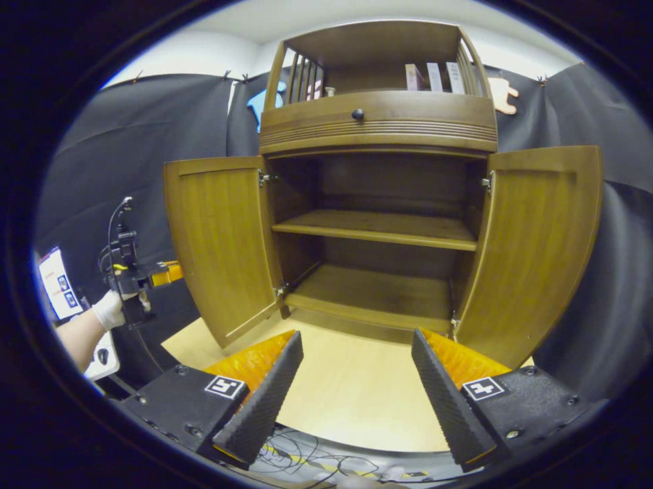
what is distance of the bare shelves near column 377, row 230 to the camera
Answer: 52.0 cm
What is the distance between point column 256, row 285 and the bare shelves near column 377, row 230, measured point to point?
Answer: 37.3 cm
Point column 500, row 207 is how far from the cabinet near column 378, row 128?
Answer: 30.3 cm
